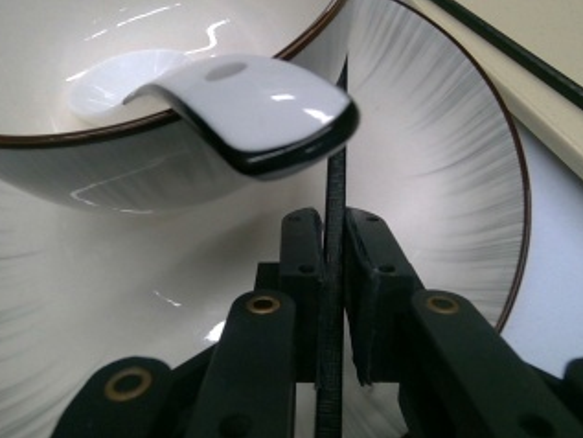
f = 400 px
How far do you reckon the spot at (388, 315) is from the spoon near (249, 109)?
Somewhere around 1.9 inches.
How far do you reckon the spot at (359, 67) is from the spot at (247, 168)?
Somewhere around 5.1 inches.
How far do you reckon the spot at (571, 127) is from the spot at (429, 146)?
Somewhere around 2.3 inches.
